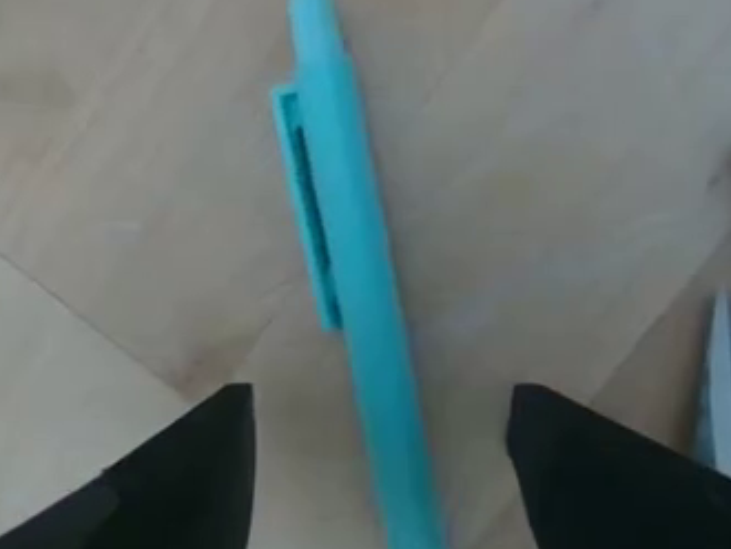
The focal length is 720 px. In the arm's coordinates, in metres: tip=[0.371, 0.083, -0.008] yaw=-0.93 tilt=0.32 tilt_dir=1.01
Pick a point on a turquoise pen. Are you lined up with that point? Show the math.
Turquoise pen: at (357, 311)
Spot straight below the gripper: (388, 419)
Gap right in the image ≈ -0.004 m
Gap up in the image ≈ 0.017 m
Image right, in the arm's axes = (cos(yaw), sin(yaw)) = (cos(-0.93), sin(-0.93)) = (0.598, -0.802)
Image up, in the arm's axes = (-sin(yaw), cos(yaw)) = (0.802, 0.598)
Move = gap right × image right + gap up × image up = -0.004 × (0.598, -0.802) + 0.017 × (0.802, 0.598) = (0.011, 0.013) m
Goal = tip + move = (0.371, 0.083) + (0.011, 0.013) = (0.382, 0.096) m
Length of the move = √(0.011² + 0.013²) = 0.017 m
Lined up (within 0.02 m)? 0.017 < 0.02, so yes
